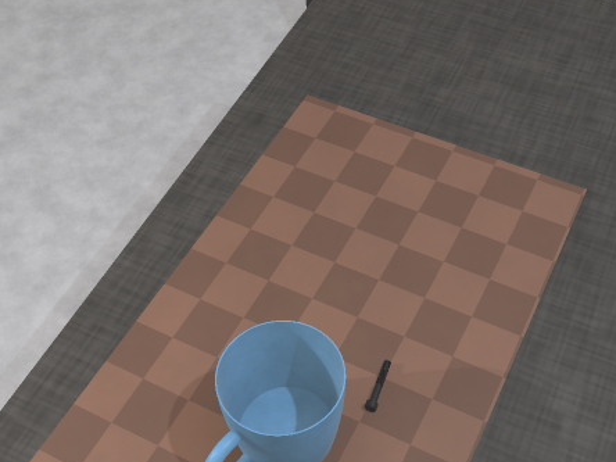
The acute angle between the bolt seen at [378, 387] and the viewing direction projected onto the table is 23°.
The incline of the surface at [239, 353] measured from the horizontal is 87°.
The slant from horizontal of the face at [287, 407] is 0°.
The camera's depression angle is 51°.
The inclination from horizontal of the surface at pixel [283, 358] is 84°.
